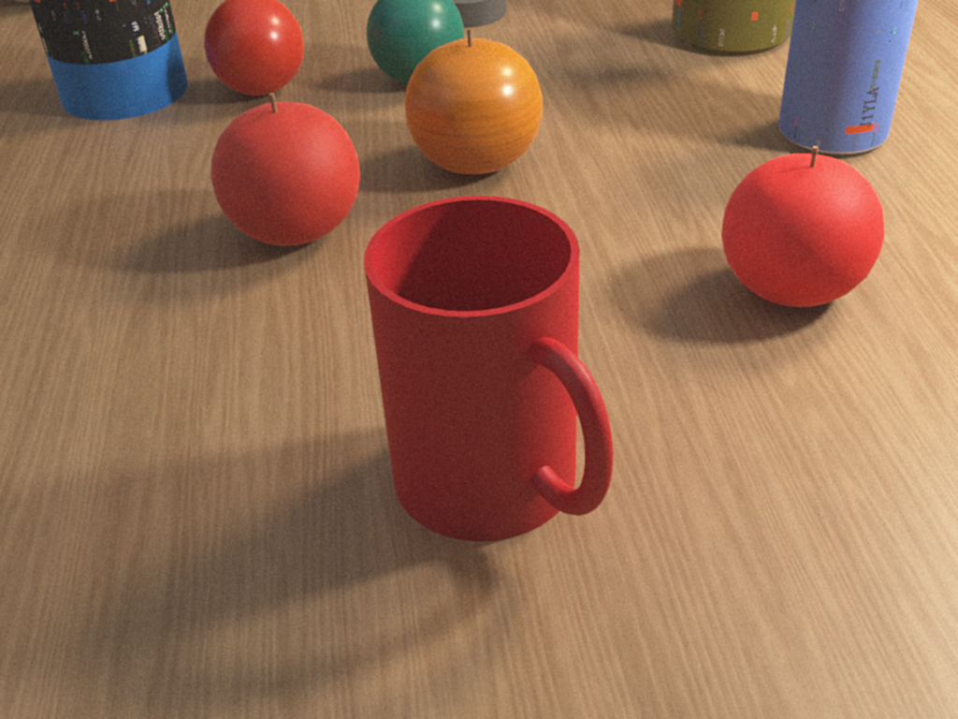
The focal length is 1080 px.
Point x=176, y=88 lies at roughly 74.8 cm from the camera.
Of the mug seen at x=485, y=368 and the ball seen at x=254, y=45, the more distant from the viewpoint is the ball.
From the camera's viewpoint, the farther of point x=123, y=44 and point x=409, y=440 is point x=123, y=44.
Seen from the camera, point x=470, y=166 lies at a depth of 62.6 cm.
The camera is separated from point x=266, y=124 by 55.9 cm.
Measured from the camera, point x=396, y=111 is 72.3 cm away.
